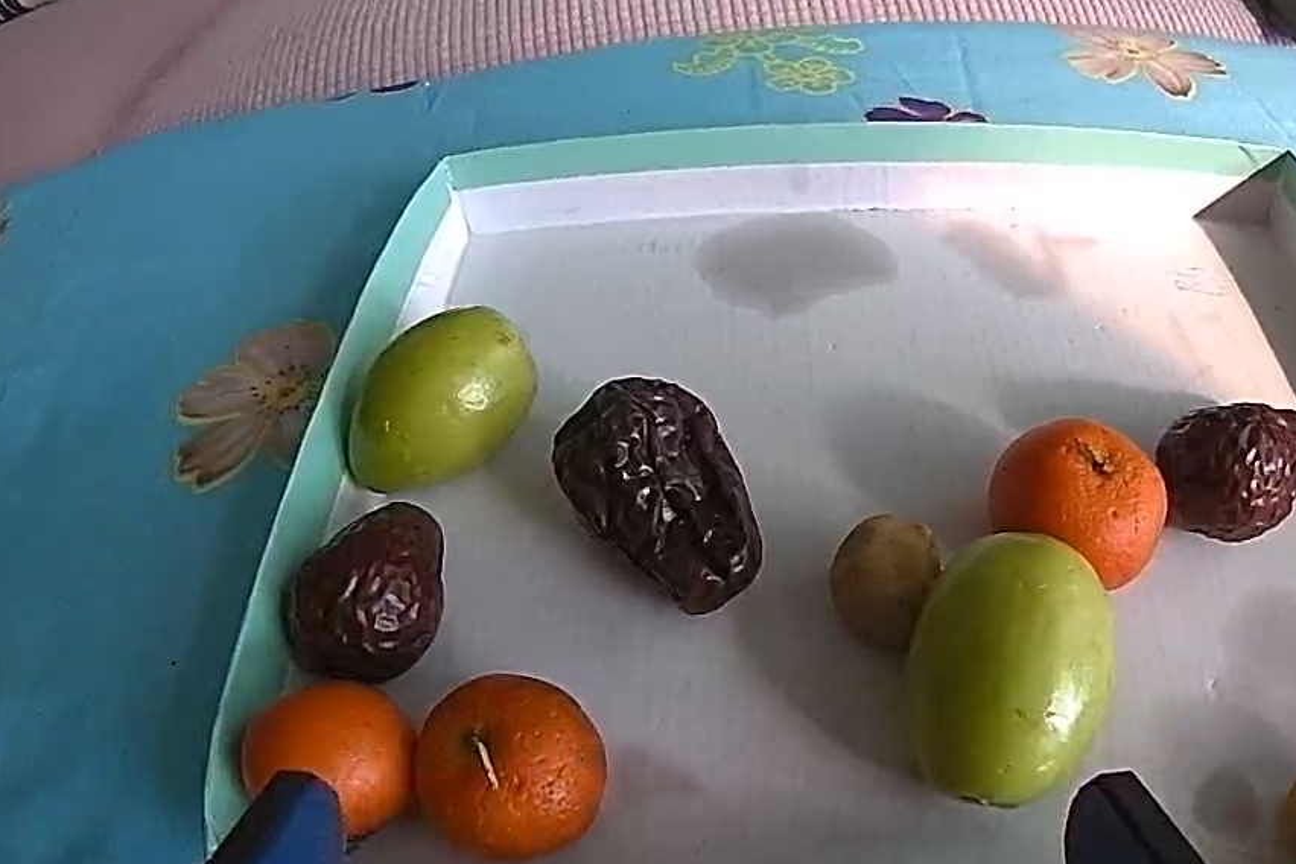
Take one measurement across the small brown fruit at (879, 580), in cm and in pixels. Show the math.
Real size ≈ 2.6 cm
Opposite edges: (855, 637), (907, 520)
Size in pixels = √((907 − 855)² + (637 − 520)²) = 128 px
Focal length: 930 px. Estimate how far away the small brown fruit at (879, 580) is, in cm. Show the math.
Depth = focal length × real size ÷ size in pixels = 930 × 2.6 ÷ 128 = 18.9 cm
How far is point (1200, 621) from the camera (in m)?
0.19
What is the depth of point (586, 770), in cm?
16.4
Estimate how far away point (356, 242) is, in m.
0.31
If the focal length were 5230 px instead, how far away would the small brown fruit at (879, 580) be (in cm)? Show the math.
Depth = focal length × real size ÷ size in pixels = 5230 × 2.6 ÷ 128 = 106.2 cm
